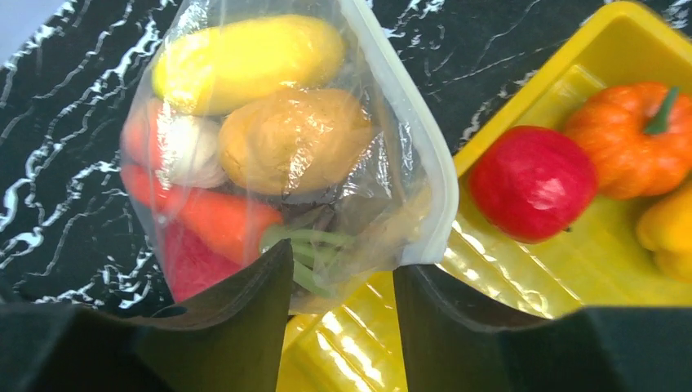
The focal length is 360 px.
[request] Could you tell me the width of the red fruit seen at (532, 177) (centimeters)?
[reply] About 7.1 centimeters
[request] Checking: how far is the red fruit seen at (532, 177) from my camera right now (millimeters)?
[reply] About 218 millimeters
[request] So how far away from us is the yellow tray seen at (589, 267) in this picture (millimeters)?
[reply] About 275 millimeters
